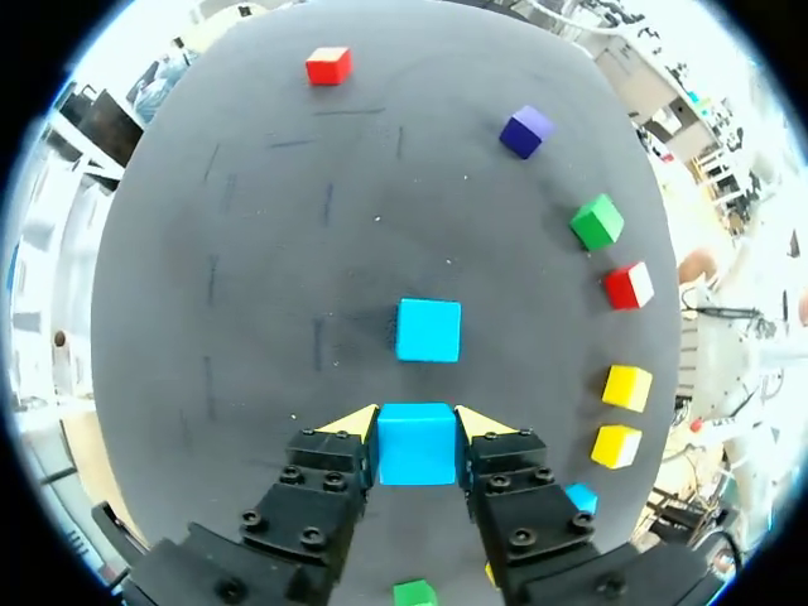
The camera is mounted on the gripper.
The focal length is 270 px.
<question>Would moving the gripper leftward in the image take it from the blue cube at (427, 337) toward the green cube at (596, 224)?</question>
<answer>No.</answer>
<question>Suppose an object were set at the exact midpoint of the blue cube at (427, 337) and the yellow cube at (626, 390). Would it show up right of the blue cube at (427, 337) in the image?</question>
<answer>Yes.</answer>
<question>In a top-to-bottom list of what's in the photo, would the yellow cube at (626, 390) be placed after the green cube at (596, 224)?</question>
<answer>Yes.</answer>
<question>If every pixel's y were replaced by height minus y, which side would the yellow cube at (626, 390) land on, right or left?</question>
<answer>Right.</answer>
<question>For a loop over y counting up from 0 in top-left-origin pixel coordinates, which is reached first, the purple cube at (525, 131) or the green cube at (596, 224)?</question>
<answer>The purple cube.</answer>
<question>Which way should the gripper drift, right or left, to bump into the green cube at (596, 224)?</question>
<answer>Right.</answer>
